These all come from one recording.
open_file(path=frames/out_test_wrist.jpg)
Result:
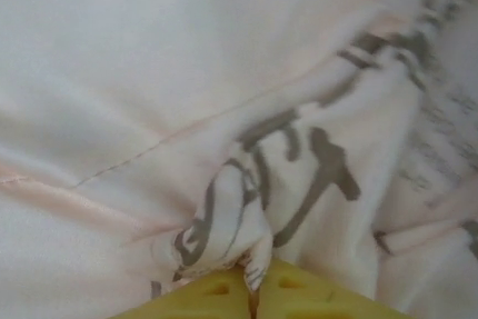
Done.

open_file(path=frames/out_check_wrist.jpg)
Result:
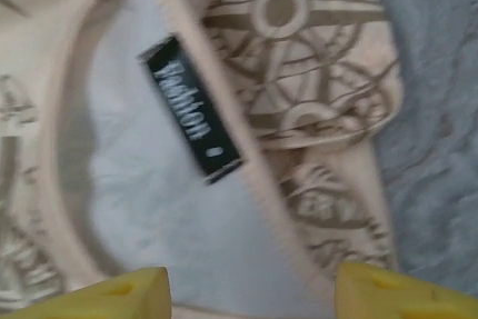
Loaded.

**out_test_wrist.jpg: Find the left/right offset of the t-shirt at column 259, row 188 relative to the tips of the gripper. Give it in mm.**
1 mm right.

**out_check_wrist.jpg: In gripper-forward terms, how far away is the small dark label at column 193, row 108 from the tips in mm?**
About 63 mm.

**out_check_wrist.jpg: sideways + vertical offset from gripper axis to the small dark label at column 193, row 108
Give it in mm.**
19 mm left; 15 mm up.

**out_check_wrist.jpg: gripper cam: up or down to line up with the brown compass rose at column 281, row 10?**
Up.

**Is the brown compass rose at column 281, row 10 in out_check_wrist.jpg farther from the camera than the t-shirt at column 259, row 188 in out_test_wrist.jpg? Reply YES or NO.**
YES.

